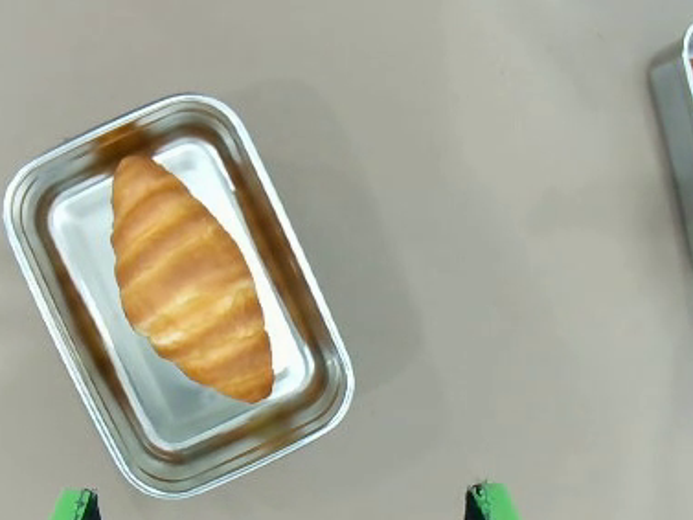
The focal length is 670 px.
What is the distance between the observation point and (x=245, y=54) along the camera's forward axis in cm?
37.1

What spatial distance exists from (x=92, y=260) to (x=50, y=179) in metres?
0.052

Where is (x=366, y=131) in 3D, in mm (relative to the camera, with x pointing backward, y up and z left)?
(-387, 75, -13)

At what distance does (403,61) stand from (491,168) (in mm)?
84

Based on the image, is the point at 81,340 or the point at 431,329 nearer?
the point at 81,340

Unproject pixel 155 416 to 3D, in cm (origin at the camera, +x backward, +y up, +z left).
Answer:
(-35.8, -8.8, 10.7)

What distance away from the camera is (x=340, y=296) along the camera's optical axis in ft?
1.260

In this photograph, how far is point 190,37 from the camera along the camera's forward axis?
364 mm

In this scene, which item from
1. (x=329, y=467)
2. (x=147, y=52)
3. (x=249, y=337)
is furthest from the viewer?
(x=329, y=467)

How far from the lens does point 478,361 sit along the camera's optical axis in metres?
0.404

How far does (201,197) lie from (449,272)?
0.500 feet

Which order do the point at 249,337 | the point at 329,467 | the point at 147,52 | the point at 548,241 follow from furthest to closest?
the point at 548,241, the point at 329,467, the point at 147,52, the point at 249,337

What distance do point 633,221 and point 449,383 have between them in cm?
17.2

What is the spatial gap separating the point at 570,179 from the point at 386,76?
0.448 feet

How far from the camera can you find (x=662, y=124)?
0.436 metres

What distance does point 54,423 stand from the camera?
346 mm

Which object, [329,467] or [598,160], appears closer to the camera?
[329,467]

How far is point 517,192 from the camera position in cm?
41.0

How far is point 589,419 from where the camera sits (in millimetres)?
423

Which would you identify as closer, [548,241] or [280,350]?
[280,350]

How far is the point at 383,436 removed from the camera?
1.280 feet

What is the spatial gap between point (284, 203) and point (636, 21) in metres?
0.292

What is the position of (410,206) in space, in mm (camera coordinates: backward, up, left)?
(-393, 32, -38)
